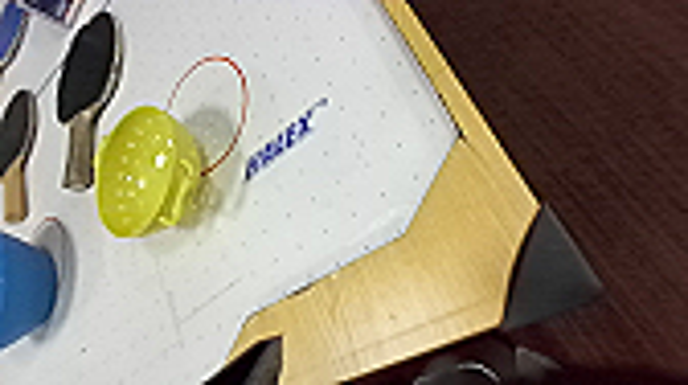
From this vantage point, how far off is pixel <169, 83>? [centimetres] Round it.
=> It's roughly 40 centimeters from the lens.
Is a yellow-green bowl in the frame?
=> Yep.
